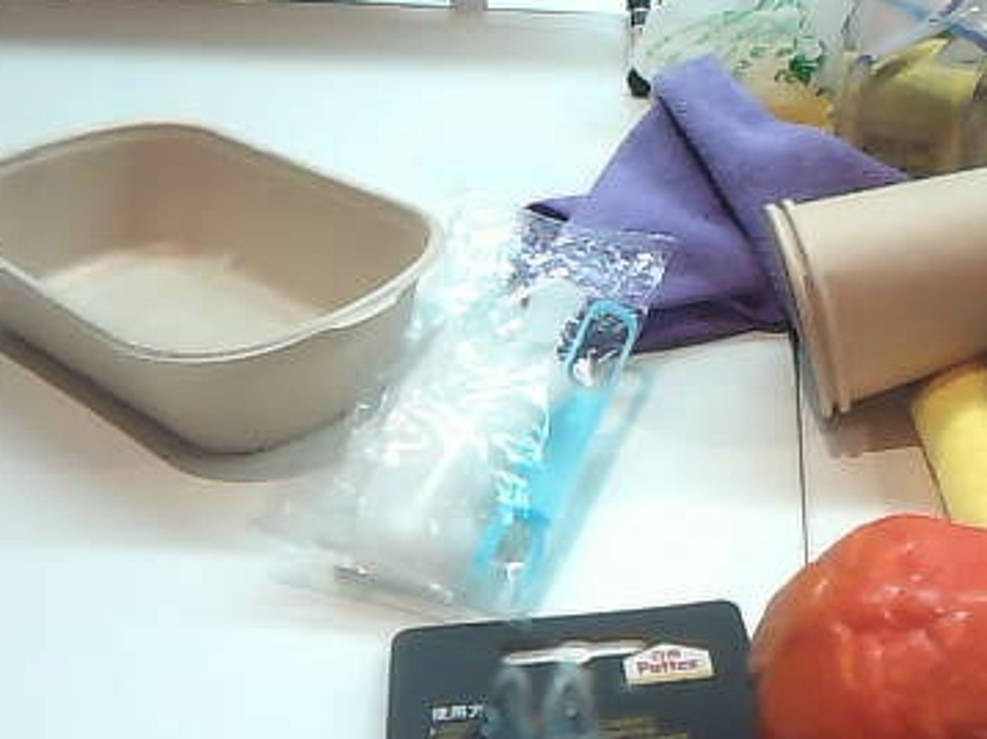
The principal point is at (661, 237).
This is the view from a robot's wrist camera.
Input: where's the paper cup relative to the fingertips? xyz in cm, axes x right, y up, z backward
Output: (9.6, 3.1, -25.6)
